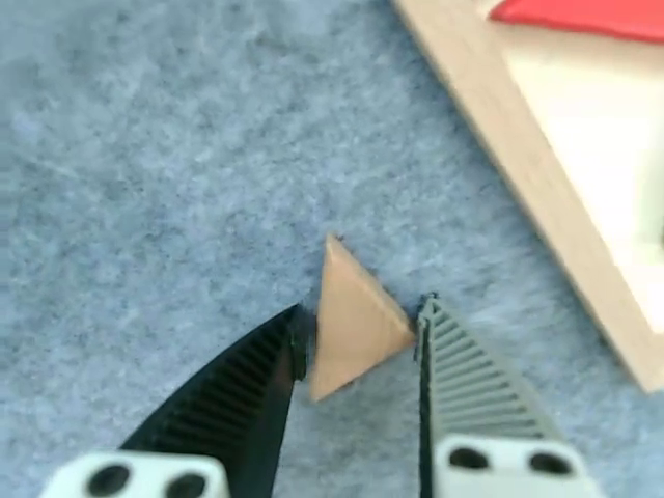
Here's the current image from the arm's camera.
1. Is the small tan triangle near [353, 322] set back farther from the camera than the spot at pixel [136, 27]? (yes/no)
Yes
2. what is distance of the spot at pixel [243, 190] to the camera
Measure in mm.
The depth is 103 millimetres.
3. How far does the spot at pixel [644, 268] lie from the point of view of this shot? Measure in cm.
About 11.5 centimetres.
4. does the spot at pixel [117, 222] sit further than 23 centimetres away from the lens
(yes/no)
No
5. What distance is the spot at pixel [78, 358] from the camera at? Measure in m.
Approximately 0.124 metres.
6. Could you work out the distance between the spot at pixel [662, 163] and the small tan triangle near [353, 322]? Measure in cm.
Approximately 7.6 centimetres.
